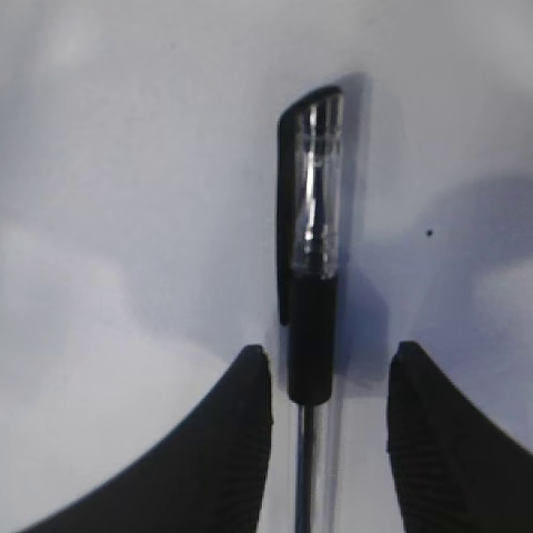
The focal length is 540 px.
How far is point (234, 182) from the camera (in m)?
0.115
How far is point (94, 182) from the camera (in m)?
0.117
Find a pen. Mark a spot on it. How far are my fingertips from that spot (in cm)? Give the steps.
Where the fingertips would meet: pixel (325, 359), depth ~ 12.1 cm
Pen: pixel (310, 127), depth ~ 10.2 cm
Ahead = object depth - fingertip depth = 10.2 - 12.1 = -1.9 cm
Right of the fingertips ~ -0.3 cm
Down from the fingertips ~ -4.8 cm
Distance = sqrt(ahead**2 + right**2 + down**2) = sqrt((-1.9)**2 + (-0.3)**2 + (-4.8)**2) = 5.2 cm
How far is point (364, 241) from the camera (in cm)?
11.7
